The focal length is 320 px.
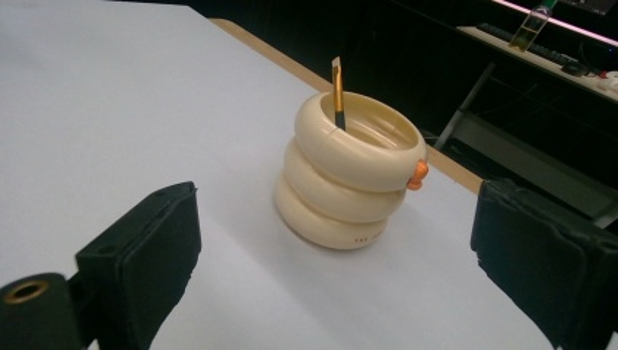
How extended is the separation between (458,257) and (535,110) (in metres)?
1.585

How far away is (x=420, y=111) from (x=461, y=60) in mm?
337

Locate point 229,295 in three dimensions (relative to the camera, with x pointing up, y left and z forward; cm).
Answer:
(-7.8, 5.1, 20.5)

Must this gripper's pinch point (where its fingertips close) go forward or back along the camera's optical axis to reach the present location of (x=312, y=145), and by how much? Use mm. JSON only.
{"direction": "forward", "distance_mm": 102}

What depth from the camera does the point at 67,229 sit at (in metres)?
0.205

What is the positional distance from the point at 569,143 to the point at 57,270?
1.862 m

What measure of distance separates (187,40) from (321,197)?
41.0 cm

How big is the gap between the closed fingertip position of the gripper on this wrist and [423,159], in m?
0.131

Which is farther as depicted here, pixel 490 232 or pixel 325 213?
pixel 325 213

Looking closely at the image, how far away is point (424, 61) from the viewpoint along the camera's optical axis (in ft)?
5.654

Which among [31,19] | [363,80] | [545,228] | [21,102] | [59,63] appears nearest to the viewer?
[545,228]

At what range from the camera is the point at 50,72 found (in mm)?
327

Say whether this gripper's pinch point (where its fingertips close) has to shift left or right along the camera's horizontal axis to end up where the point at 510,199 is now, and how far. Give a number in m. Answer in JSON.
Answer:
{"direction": "right", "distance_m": 0.042}

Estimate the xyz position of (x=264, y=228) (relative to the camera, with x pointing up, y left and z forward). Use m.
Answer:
(-0.043, 0.035, 0.256)

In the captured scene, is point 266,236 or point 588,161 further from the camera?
point 588,161

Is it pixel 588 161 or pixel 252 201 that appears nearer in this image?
pixel 252 201

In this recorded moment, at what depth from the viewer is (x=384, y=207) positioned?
0.230 metres

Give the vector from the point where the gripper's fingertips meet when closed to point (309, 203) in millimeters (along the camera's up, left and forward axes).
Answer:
(-15, 8, 123)

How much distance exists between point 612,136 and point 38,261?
1874 mm

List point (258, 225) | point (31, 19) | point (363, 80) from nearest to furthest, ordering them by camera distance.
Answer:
point (258, 225), point (31, 19), point (363, 80)

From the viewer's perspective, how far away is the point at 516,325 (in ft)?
0.849

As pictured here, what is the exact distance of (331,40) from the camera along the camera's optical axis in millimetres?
1529

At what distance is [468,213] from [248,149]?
0.848 ft

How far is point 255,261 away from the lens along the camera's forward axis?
230mm

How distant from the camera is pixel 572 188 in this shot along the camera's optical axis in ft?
4.857

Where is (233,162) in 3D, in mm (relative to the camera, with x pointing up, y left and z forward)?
(12, 72, 307)

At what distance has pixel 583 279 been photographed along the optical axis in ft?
0.200
